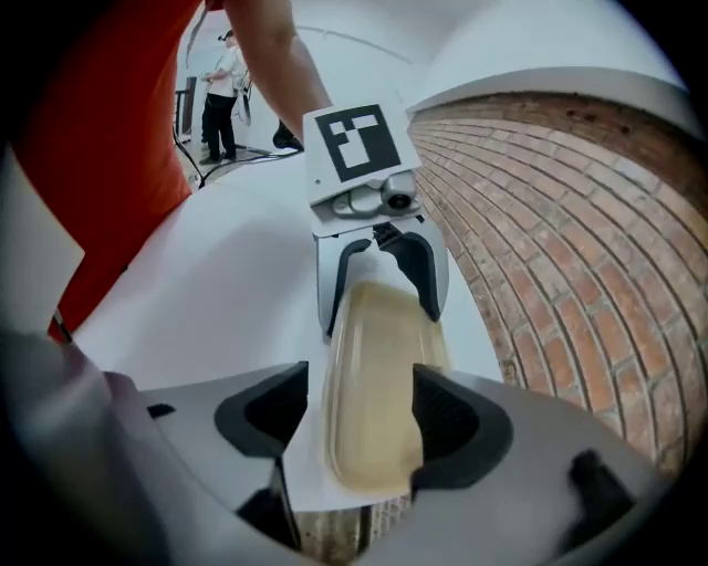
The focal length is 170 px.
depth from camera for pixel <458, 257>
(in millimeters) roughly 555 mm
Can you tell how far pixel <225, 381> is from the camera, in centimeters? roughly 6.2 cm
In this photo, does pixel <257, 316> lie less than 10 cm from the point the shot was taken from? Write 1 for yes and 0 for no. 0
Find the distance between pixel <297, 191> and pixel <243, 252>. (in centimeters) roughly 20.4 cm
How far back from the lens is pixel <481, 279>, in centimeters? roughly 44.0 cm
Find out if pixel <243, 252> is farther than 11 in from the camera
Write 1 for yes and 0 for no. 0
